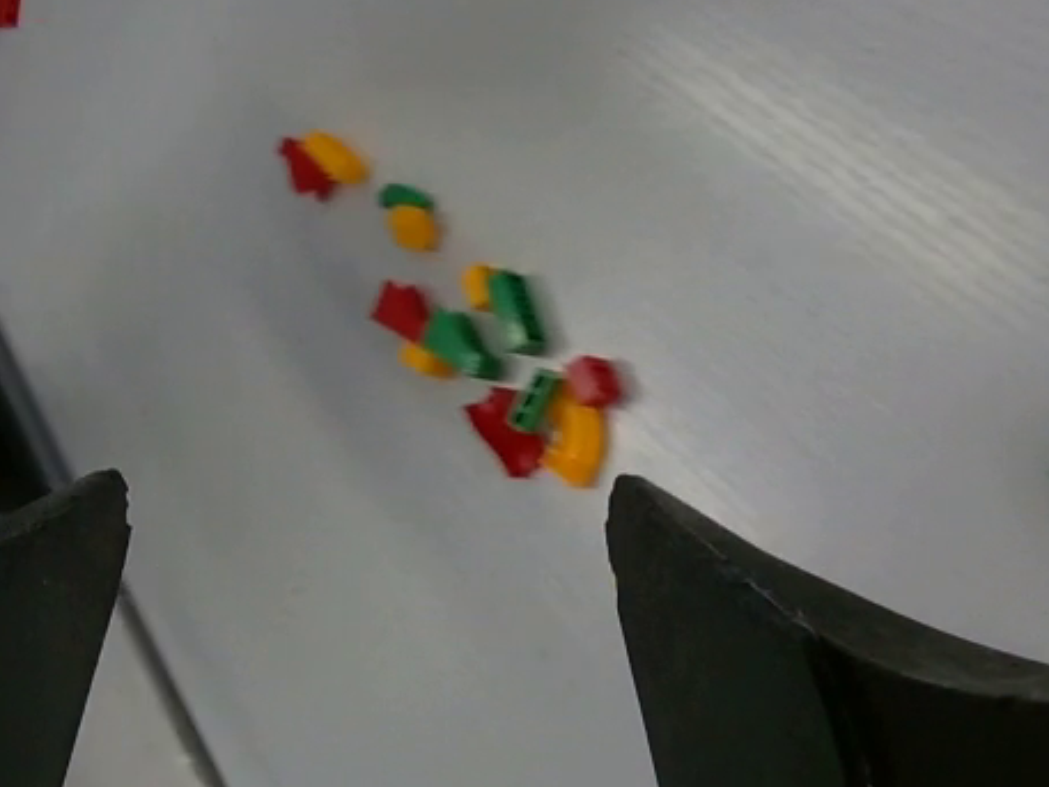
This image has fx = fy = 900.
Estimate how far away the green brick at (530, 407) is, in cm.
32.6
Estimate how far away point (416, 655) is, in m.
0.38
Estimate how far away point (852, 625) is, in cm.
8.5
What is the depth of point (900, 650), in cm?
7.8
